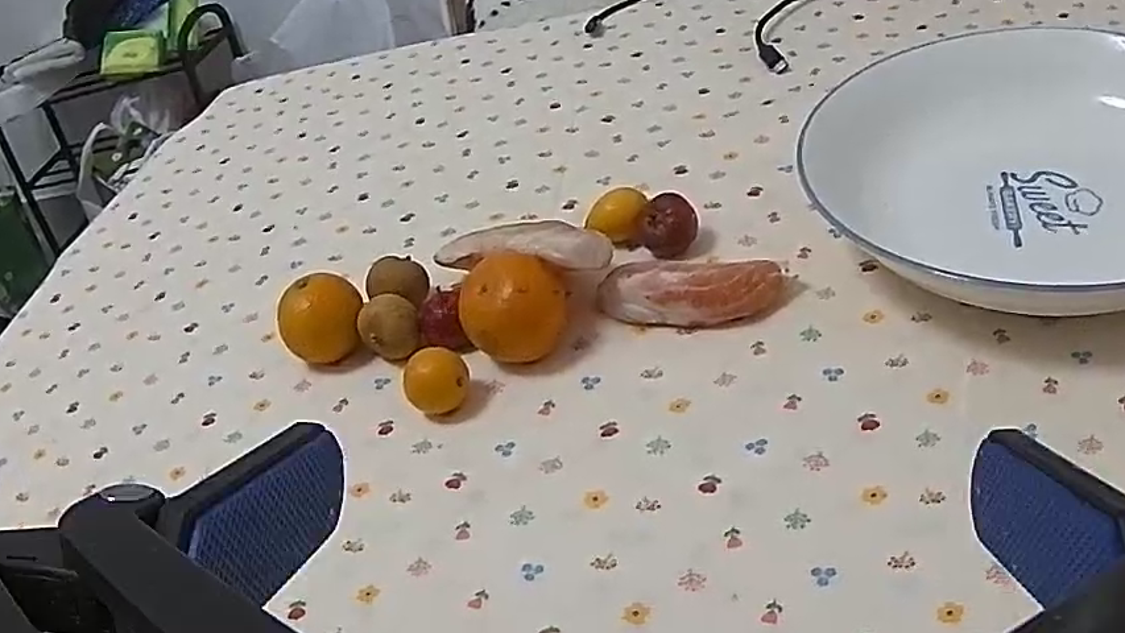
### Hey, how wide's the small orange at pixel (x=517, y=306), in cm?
Somewhere near 4.2 cm.

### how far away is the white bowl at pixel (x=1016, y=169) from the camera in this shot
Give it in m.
The camera is 0.419 m from the white bowl at pixel (x=1016, y=169).

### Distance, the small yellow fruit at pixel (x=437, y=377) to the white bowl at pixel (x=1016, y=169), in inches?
Roughly 10.3 in in a straight line.

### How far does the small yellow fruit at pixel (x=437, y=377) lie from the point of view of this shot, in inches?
Around 14.0 in.

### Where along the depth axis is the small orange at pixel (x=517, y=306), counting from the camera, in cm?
36.6 cm, roughly.

